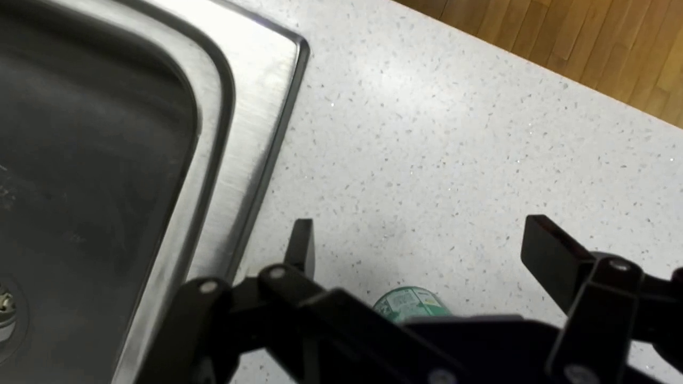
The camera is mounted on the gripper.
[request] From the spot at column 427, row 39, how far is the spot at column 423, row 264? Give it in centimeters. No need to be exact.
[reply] 15 cm
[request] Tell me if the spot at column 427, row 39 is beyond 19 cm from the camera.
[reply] Yes
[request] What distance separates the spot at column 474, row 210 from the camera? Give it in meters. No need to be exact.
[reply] 0.27 m
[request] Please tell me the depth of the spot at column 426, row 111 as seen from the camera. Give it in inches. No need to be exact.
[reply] 10 in
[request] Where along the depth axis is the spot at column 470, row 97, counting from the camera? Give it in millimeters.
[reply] 268 mm
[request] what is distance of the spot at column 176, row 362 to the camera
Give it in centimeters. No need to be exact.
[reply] 8 cm
